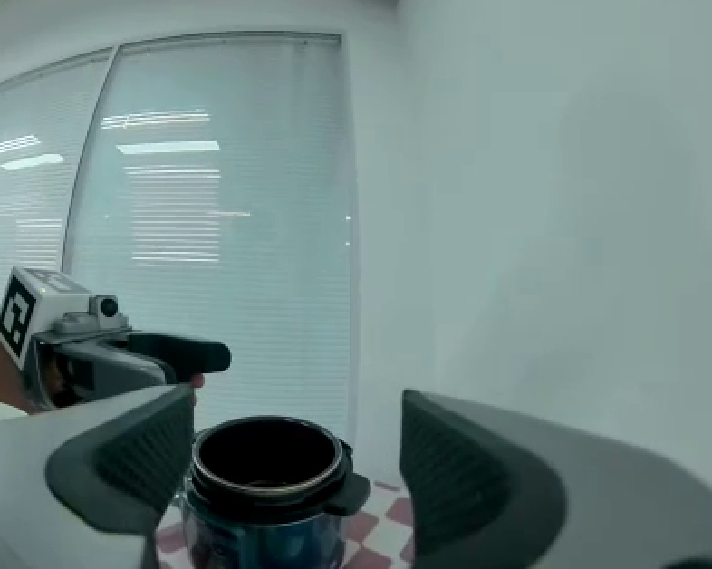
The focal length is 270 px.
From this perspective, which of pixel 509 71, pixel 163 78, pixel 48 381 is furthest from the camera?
pixel 163 78

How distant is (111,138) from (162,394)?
1235 mm

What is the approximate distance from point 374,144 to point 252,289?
0.671m

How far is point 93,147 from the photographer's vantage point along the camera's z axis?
0.686 m

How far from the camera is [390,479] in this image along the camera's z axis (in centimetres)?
86.0

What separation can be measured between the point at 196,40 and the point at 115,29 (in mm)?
503

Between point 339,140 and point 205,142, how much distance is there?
493mm

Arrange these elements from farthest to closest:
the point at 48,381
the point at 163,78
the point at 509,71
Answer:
1. the point at 163,78
2. the point at 509,71
3. the point at 48,381

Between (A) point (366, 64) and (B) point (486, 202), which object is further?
(A) point (366, 64)

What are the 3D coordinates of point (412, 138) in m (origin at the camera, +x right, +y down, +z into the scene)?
(0.231, -0.546, 0.979)

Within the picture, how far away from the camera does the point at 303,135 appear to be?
2.941 ft

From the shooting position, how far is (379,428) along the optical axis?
2.877ft

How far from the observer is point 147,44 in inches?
28.95

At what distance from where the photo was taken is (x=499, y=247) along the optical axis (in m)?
0.652

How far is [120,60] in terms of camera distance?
0.711m

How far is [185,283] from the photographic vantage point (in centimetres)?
77.4

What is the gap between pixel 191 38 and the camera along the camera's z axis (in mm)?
794

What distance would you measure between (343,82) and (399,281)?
819 mm

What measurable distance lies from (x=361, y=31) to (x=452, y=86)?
610 millimetres

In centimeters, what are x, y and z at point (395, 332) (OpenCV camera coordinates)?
(13.2, 15.7, 91.4)

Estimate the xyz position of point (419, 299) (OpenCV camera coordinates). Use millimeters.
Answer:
(214, 52, 942)

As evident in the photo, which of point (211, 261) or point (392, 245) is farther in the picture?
point (392, 245)

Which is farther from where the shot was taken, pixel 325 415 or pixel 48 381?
pixel 325 415
